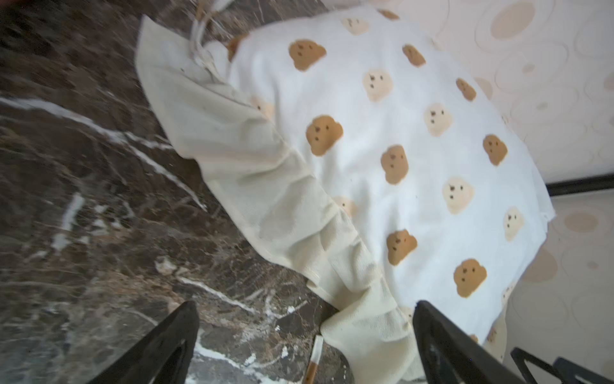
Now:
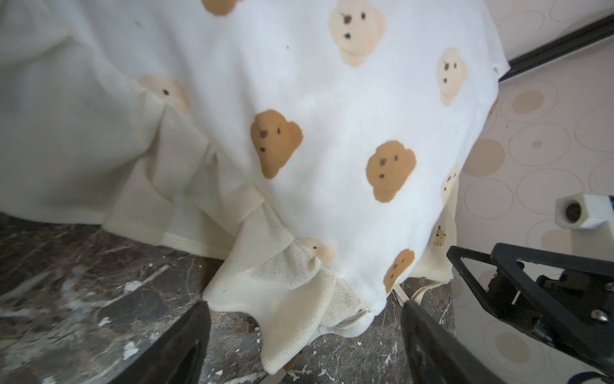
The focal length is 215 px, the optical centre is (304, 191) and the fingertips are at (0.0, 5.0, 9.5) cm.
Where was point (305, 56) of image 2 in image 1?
[427, 204]
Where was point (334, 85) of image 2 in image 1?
[440, 222]
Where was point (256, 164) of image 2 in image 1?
[385, 255]
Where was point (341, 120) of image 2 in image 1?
[442, 240]
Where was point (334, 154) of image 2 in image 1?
[435, 259]
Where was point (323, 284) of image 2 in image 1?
[410, 344]
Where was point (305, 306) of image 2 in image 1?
[394, 357]
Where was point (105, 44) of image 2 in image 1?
[326, 181]
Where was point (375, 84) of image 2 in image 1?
[464, 223]
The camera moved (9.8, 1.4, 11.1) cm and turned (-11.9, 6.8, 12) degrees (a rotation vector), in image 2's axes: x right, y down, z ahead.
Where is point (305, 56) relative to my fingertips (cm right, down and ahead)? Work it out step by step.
In image 1: (427, 204)
Lens distortion: small
Without the rotation = (427, 204) rotated by (11.9, -6.8, -12) degrees = (393, 137)
Parallax in x = 393 − 305 = 88 px
Pixels from centre = 393 − 304 = 89 px
Depth = (focal length × move right − pixels from centre × move ahead) ÷ parallax = (215 × 9.8 − 89 × 11.1) ÷ 88 = (2107 − 987.9) ÷ 88 = 1119.1 ÷ 88 = 12.7 cm
Right of the camera ≈ 0.1 cm
Down from the camera ≈ -7.5 cm
Offset = (right, down, depth) − fingertips = (0.1, -7.5, 12.7) − (0.0, 5.0, 9.5) = (0.1, -12.5, 3.2) cm
Between the fingers? no
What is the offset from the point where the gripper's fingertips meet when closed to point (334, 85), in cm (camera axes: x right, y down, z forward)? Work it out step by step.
In image 1: (440, 222)
Lens distortion: small
Without the rotation = (440, 222) rotated by (11.9, -6.8, -12) degrees = (406, 152)
Parallax in x = 406 − 334 = 72 px
Pixels from centre = 406 − 304 = 102 px
Depth = (focal length × move right − pixels from centre × move ahead) ÷ parallax = (215 × 9.8 − 102 × 11.1) ÷ 72 = (2107 − 1132.2) ÷ 72 = 974.8 ÷ 72 = 13.5 cm
Right of the camera ≈ 1.9 cm
Down from the camera ≈ -6.3 cm
Offset = (right, down, depth) − fingertips = (1.9, -6.3, 13.5) − (0.0, 5.0, 9.5) = (1.9, -11.3, 4.0) cm
Between the fingers? no
